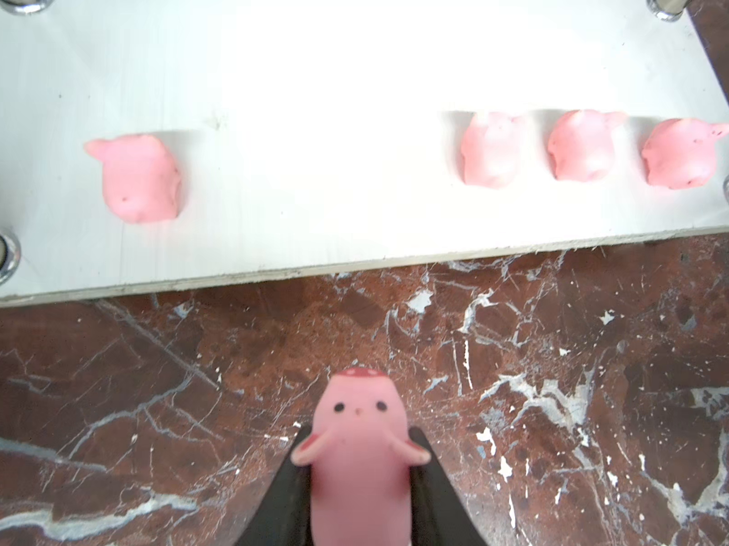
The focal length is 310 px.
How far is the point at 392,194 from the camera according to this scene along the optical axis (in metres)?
0.183

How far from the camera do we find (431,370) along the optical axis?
22.7cm

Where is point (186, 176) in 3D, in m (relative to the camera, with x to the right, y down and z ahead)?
(-0.100, -0.051, 0.172)

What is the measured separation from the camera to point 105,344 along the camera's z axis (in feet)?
0.683

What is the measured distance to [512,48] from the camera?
22.0 cm

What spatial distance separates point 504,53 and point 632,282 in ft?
0.677

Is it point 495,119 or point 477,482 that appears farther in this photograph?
point 477,482

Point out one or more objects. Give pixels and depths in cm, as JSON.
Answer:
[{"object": "shelf", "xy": [309, 226], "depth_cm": 17.3}, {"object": "lone piglet", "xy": [141, 178], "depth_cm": 14.3}, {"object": "pink piglet", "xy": [359, 411], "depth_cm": 8.0}]

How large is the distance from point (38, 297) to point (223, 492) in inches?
5.73

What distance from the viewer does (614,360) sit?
24.4cm

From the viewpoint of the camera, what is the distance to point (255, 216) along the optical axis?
171 mm

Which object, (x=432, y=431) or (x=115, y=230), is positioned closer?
(x=115, y=230)

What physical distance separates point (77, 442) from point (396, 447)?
0.229 m

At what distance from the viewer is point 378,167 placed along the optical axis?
0.611ft

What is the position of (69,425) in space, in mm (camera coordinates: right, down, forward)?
(-186, 90, 195)

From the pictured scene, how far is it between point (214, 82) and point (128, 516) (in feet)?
0.830

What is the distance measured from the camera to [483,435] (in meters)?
0.220

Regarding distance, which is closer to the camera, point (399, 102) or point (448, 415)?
point (399, 102)
